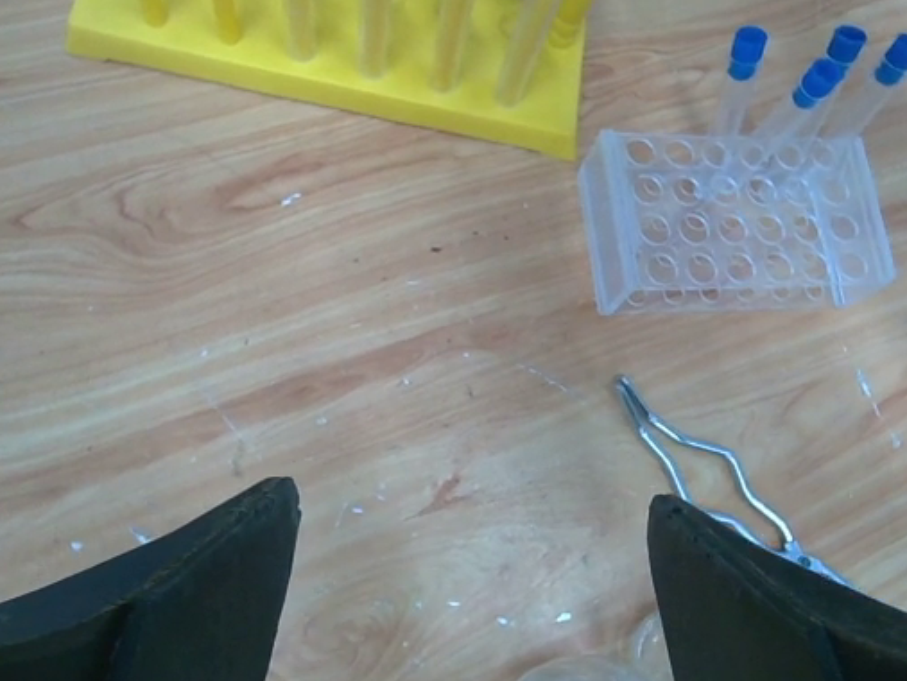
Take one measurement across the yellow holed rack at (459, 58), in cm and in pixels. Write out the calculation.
Actual span ≈ 22.9 cm
Opposite edges: (71, 11), (579, 70)
Span in pixels = sqrt((579 - 71)^2 + (70 - 11)^2) = 511 px
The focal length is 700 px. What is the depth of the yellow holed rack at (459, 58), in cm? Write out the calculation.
Distance = focal length * actual span / span in pixels = 700 * 22.9 / 511 = 31.4 cm
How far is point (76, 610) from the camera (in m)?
0.079
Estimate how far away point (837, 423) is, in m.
0.336
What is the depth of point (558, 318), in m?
0.323
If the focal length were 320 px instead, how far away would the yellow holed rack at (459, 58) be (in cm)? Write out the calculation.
Distance = focal length * actual span / span in pixels = 320 * 22.9 / 511 = 14.3 cm
